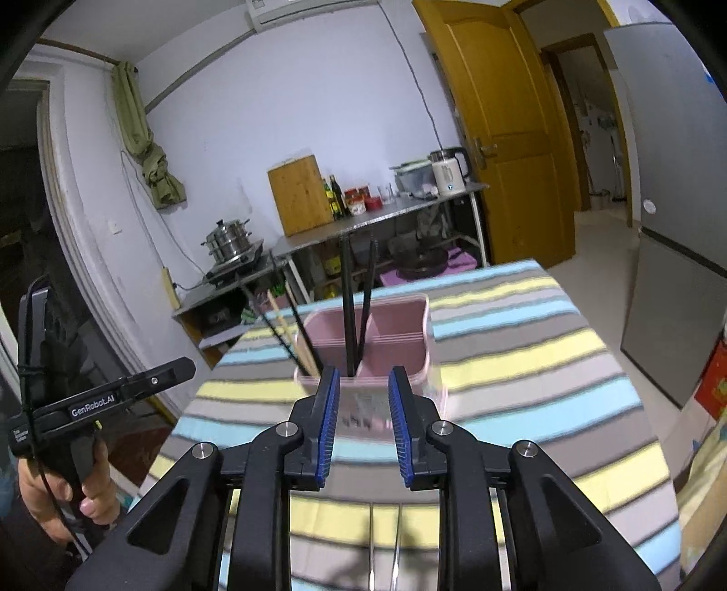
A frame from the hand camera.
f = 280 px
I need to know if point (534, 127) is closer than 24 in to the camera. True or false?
false
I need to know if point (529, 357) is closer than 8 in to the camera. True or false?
false
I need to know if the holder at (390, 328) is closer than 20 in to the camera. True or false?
true
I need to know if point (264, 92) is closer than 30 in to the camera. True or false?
false
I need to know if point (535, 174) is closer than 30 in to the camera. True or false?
false
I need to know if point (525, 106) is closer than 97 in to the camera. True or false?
true
